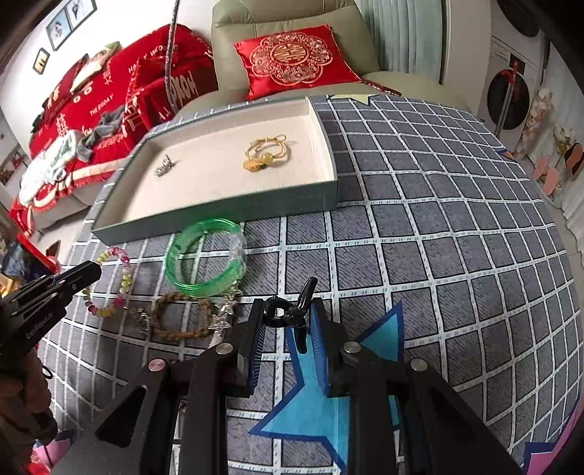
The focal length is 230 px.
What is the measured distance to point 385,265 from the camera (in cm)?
16.4

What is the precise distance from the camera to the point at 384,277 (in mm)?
158

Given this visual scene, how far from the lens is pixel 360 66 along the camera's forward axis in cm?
72.2

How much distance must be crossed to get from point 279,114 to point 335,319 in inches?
11.99

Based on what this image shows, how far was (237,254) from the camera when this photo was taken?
171mm

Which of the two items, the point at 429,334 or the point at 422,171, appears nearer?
the point at 429,334

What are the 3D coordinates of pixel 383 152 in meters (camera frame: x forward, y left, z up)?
(0.237, -0.119, 0.117)

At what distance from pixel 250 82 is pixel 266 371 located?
901mm

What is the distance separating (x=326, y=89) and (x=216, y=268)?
705mm

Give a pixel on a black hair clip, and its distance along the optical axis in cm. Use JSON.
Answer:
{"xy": [288, 314], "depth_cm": 11.7}

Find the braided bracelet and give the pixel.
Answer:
[181,316]

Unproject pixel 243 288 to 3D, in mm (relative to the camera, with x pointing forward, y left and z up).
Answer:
(173, 33, -30)

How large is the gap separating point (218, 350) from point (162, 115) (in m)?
0.940

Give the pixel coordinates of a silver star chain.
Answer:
[223, 312]

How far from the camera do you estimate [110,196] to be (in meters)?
0.238

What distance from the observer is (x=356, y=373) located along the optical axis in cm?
6.1

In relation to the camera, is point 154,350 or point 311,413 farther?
point 154,350

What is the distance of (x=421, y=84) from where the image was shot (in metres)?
0.519

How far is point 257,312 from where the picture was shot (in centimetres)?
10.4

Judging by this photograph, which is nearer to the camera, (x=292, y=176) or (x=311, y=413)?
(x=311, y=413)
